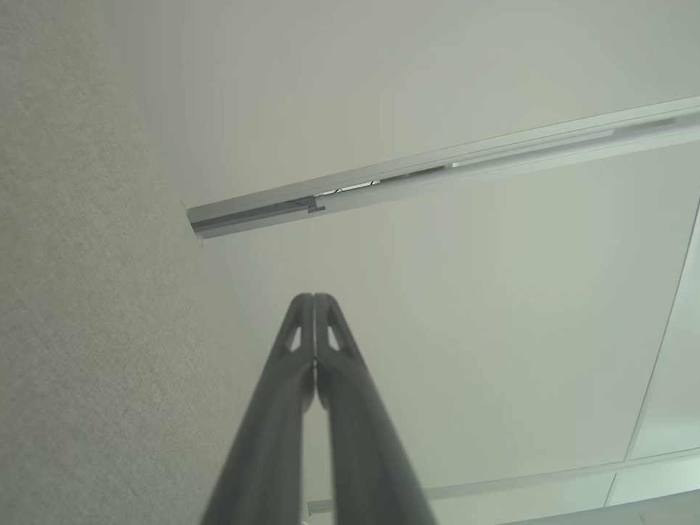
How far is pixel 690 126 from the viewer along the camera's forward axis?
0.562 m

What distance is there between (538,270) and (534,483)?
2.485 ft

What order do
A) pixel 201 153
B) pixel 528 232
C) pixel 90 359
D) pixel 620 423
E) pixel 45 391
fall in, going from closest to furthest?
pixel 45 391 < pixel 90 359 < pixel 201 153 < pixel 528 232 < pixel 620 423

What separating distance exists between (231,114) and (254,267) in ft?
0.973

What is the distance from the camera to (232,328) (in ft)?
1.402

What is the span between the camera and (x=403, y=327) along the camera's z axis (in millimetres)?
804

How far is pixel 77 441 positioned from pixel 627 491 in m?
1.564

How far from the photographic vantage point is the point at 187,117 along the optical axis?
56.0cm

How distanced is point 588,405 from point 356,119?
91.7 cm

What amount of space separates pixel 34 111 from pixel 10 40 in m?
0.040

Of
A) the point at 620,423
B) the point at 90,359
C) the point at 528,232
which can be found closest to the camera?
the point at 90,359

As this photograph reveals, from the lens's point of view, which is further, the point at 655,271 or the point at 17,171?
the point at 655,271

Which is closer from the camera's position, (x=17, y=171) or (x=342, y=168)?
(x=17, y=171)

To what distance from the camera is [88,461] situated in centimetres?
17.6

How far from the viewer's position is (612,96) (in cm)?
55.6

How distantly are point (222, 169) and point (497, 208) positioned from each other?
496 mm

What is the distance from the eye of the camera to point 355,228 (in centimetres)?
68.6

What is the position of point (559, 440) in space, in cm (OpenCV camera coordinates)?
(56.5, 48.3, 102.4)

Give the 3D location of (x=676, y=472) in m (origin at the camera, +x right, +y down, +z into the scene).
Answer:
(0.993, 0.642, 1.142)

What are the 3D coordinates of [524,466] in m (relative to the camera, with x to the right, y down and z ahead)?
(0.495, 0.581, 1.073)

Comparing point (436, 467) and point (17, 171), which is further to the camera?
point (436, 467)

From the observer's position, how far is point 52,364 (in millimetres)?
164

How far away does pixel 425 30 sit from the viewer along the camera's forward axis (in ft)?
1.644
